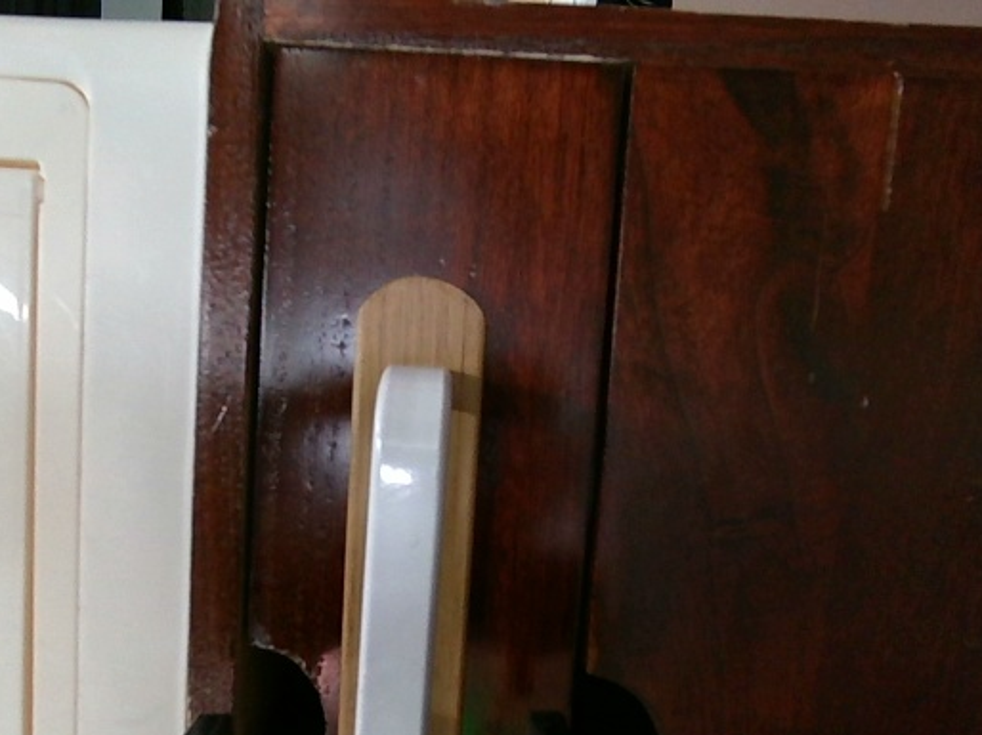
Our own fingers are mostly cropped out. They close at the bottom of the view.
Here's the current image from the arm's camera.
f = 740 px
(1) Gripper pointing at the pale wood strip seen at (421,323) with under 2 inches of offset from its axis? Write 1 for yes and 0 for no.
Solution: 0
(2) How far left/right, up/down and in/out from the fingertips is the handle seen at (402,573)?
Solution: 0.3 inches right, 1.4 inches up and 0.6 inches back
(3) How much more forward travel do the fingers need to be level with the pale wood strip seen at (421,323)?
Solution: 0.6 inches
